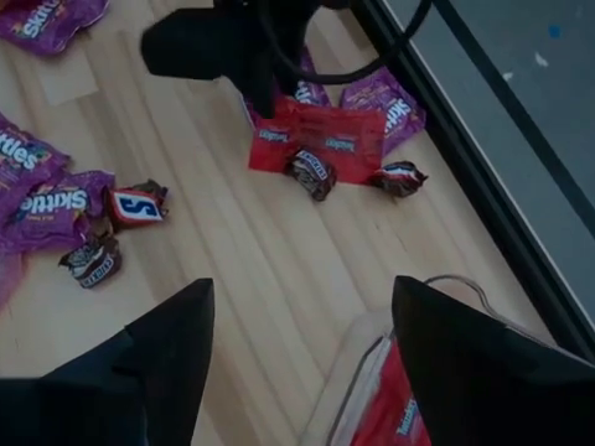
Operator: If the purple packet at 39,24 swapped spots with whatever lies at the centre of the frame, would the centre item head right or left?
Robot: left
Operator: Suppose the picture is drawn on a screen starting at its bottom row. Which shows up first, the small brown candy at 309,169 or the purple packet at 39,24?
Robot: the small brown candy
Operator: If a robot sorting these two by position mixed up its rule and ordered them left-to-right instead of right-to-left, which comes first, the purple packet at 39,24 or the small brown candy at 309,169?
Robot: the purple packet
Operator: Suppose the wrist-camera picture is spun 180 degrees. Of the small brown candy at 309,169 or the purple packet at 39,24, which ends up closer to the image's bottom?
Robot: the purple packet
